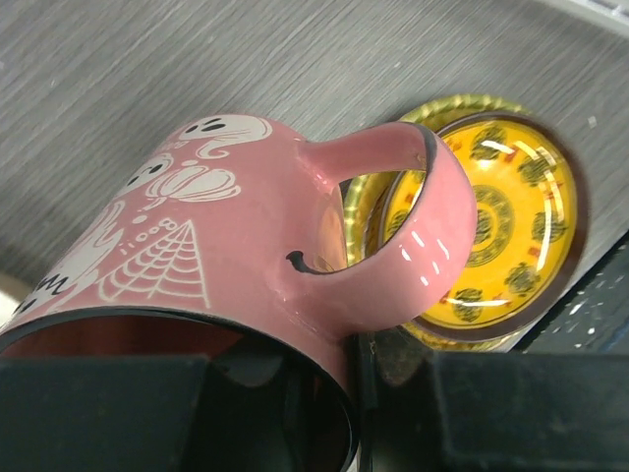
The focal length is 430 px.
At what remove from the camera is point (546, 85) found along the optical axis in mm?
296

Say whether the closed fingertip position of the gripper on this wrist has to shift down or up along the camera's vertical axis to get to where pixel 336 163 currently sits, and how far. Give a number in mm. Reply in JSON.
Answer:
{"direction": "up", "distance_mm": 40}

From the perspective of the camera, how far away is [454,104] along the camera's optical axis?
25.9 centimetres

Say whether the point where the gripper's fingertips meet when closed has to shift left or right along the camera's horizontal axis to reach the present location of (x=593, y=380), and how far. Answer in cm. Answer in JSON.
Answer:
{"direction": "right", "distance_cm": 1.6}

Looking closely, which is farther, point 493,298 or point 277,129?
point 493,298

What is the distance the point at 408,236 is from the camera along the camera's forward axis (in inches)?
3.04

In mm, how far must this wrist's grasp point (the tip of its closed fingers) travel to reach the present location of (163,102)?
165

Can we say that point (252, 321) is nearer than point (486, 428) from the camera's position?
No

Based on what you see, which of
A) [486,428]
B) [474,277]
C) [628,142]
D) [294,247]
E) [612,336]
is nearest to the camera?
[486,428]

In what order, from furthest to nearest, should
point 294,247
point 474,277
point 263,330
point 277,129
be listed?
point 474,277 → point 277,129 → point 294,247 → point 263,330

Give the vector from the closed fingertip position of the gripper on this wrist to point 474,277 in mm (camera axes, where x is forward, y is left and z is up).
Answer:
(133, -103, -10)

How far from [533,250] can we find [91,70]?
11.57 inches

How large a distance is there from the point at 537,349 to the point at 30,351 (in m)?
0.346

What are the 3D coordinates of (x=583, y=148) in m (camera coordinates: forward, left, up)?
(0.311, -0.206, 0.067)

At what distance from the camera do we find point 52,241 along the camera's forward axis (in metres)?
0.250

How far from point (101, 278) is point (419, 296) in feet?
0.213

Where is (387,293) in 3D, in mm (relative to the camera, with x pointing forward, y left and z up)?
(81, -14, -11)

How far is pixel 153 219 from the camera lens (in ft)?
0.335

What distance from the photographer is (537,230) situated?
28.1cm

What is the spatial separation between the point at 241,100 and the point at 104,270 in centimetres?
18.7

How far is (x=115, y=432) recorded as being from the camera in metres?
0.031

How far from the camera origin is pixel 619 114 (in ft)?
1.029

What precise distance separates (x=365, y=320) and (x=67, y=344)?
8.9cm

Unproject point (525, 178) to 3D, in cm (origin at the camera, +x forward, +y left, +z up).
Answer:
(27.0, -13.8, 3.8)

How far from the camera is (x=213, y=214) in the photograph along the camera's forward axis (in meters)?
0.101

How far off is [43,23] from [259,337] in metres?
0.237

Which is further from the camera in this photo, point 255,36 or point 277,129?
point 255,36
